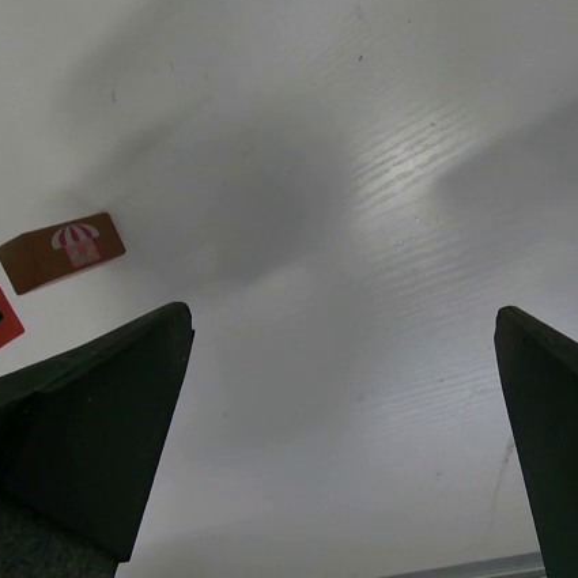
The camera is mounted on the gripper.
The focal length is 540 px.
gripper stays still: does the brown block at column 40, row 257 need to go right to line up with it? -> yes
Horizontally in the frame, is the hand to the right or left of the red block at column 10, row 327? -> right
